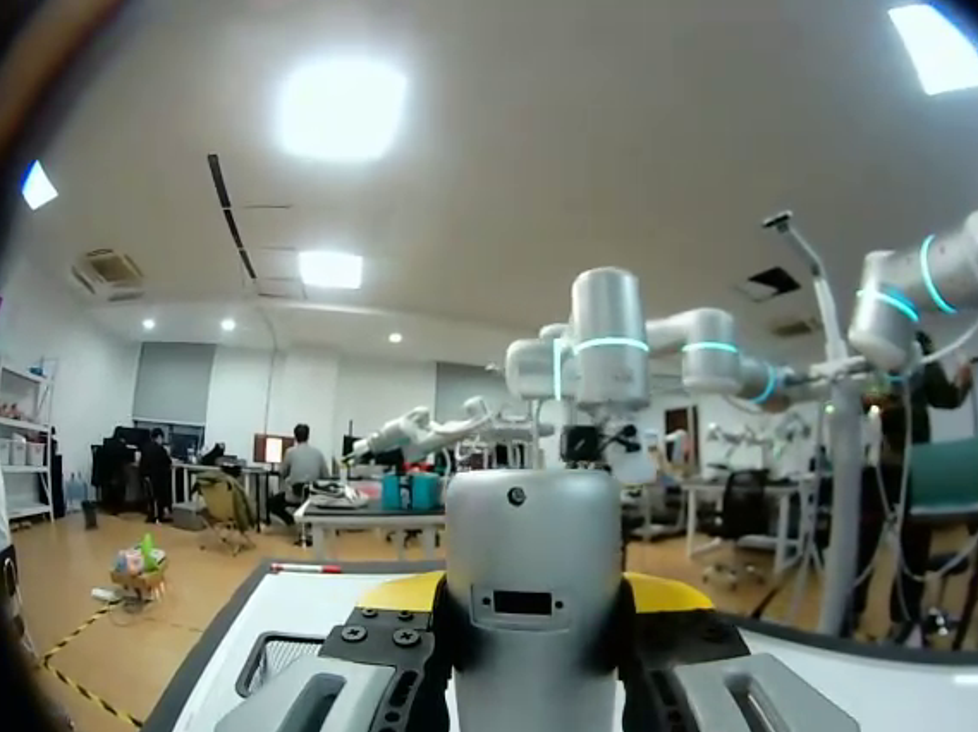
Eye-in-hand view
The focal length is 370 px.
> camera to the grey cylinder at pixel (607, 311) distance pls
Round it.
About 44 centimeters from the camera.
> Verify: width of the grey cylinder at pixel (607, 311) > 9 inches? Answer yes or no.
No
